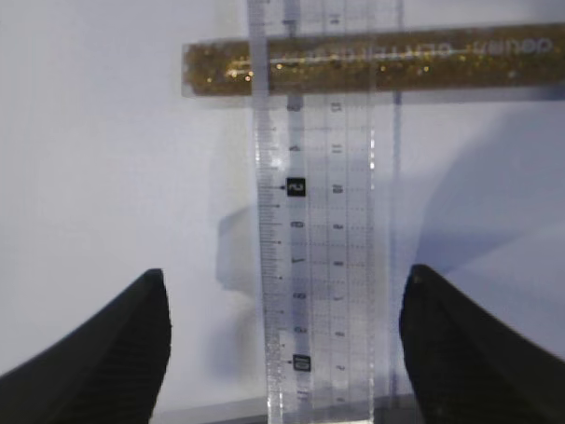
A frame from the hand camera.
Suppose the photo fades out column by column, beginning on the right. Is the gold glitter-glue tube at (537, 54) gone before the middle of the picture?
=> yes
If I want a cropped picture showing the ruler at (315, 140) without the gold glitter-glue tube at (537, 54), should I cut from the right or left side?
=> right
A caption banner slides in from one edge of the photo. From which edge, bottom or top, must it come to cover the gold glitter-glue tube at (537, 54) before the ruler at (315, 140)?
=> top
